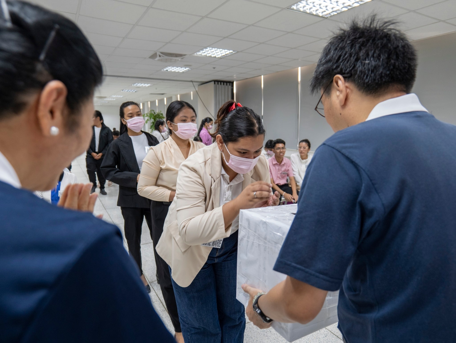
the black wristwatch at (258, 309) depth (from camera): 35.5 inches
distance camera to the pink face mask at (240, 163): 49.0 inches
